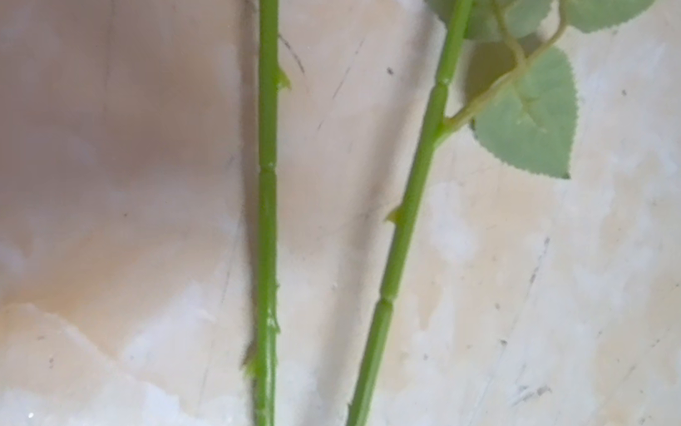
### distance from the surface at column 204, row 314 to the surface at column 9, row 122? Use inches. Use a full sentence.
The 3D distance between the surface at column 204, row 314 and the surface at column 9, row 122 comes to 2.6 in.

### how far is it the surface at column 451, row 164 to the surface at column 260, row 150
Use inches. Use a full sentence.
The surface at column 260, row 150 lies at a distance from the surface at column 451, row 164 of about 2.5 in.

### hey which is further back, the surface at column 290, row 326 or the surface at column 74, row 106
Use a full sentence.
Depth comparison of the surface at column 290, row 326 and the surface at column 74, row 106: the farther is the surface at column 290, row 326.

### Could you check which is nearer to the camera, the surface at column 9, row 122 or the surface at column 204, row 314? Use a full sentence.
Out of the surface at column 9, row 122 and the surface at column 204, row 314, closest to the camera is the surface at column 9, row 122.

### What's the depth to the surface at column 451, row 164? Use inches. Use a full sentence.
The photo places the surface at column 451, row 164 at a depth of 7.0 in.

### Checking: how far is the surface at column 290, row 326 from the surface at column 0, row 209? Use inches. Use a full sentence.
In the real scene, the surface at column 290, row 326 and the surface at column 0, row 209 are separated by 3.2 in, point to point.

